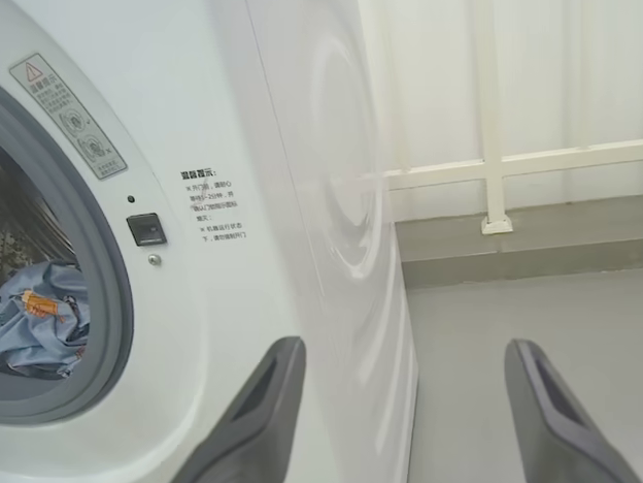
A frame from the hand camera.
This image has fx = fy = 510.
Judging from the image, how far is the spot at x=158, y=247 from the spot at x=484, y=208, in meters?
1.075 m
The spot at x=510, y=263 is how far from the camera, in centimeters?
112.8 cm
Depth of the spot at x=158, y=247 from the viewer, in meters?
0.375 m
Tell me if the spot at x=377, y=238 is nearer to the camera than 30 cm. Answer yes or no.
no
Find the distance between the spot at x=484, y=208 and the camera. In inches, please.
51.2 in
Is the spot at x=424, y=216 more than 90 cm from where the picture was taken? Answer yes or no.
yes
